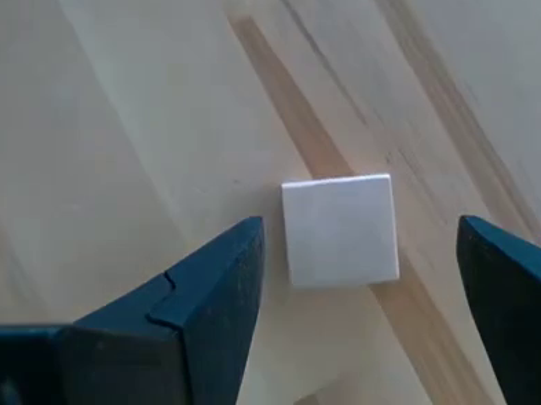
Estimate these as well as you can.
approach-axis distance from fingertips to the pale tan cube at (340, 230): 2 centimeters
